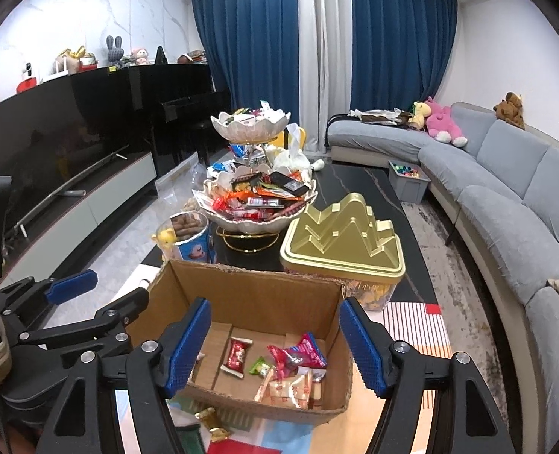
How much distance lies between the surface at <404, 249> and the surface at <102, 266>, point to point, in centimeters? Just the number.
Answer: 144.1
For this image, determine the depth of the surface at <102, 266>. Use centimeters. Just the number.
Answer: 104.3
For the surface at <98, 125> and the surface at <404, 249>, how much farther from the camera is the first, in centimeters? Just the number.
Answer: 66.2
